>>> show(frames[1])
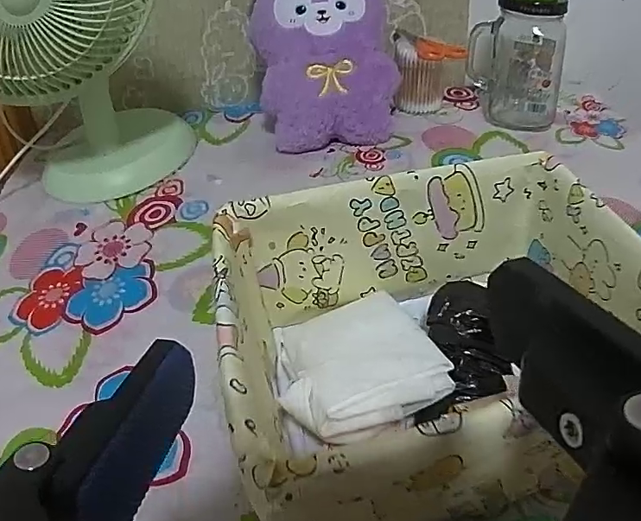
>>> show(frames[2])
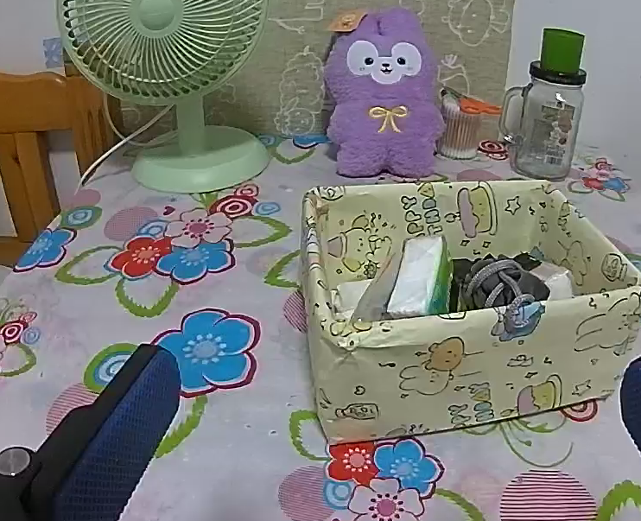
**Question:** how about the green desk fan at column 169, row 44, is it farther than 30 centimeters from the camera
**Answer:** yep

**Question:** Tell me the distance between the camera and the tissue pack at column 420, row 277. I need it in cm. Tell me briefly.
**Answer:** Close to 27.6 centimeters.

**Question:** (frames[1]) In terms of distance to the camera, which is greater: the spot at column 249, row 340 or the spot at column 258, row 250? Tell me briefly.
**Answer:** The spot at column 258, row 250, I'd say.

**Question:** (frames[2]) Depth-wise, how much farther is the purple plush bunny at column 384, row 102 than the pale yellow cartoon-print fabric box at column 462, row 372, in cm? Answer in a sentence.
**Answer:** That's about 32.0 centimeters.

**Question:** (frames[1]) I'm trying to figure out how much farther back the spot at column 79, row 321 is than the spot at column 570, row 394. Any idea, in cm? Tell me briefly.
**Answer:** Around 29.1 centimeters deeper.

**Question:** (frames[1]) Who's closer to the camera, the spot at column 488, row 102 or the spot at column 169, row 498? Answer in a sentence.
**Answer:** That's the spot at column 169, row 498.

